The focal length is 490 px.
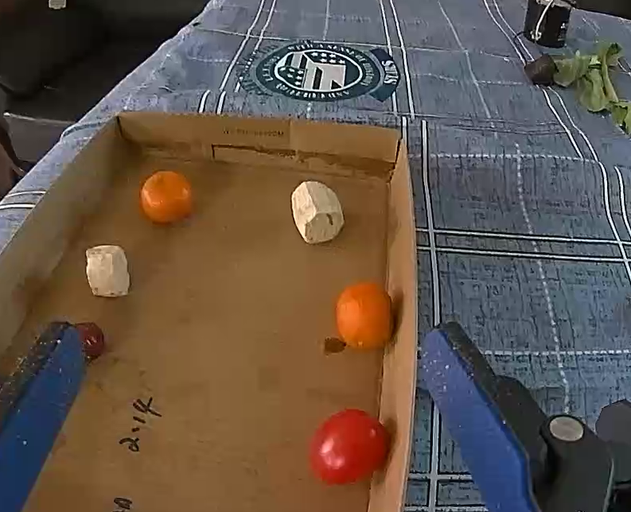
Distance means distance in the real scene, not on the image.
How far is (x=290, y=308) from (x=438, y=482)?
115 millimetres

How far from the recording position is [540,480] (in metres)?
0.070

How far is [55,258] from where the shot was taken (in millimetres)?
262

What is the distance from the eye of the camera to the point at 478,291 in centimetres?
26.9

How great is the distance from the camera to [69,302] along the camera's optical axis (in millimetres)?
245

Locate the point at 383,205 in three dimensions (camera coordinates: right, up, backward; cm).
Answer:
(4.4, 3.1, -30.9)

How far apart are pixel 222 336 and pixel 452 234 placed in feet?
0.504

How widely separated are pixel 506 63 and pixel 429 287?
1.075 feet

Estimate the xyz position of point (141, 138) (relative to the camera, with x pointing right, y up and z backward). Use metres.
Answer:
(-0.124, 0.083, -0.326)

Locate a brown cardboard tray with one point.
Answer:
[397,230]

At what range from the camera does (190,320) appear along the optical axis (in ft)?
0.798

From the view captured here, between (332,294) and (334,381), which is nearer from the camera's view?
(334,381)

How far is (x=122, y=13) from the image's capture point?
4.318 feet

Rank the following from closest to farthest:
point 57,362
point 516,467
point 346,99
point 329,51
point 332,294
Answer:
1. point 516,467
2. point 57,362
3. point 332,294
4. point 346,99
5. point 329,51

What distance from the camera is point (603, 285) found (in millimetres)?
271

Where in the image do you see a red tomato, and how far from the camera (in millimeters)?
(347,447), 179 millimeters

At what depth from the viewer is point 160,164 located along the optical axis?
1.078 ft

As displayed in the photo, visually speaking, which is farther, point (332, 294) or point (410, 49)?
point (410, 49)

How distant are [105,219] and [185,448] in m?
0.164
